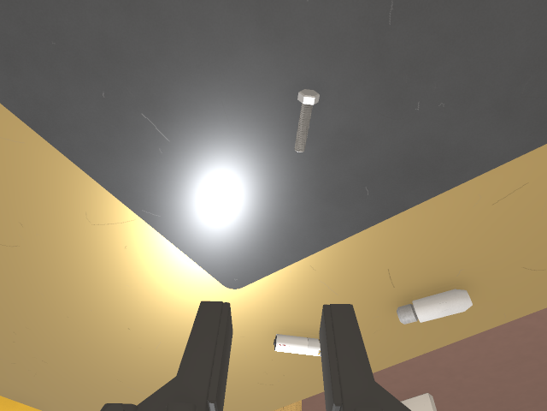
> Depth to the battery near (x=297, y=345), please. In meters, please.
0.312
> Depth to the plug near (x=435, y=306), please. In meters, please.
0.269
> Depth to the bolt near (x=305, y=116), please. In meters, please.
0.186
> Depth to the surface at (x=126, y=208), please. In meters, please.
0.240
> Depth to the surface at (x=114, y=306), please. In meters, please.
0.307
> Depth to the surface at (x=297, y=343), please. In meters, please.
0.313
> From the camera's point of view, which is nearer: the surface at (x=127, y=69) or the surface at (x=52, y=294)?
surface at (x=127, y=69)
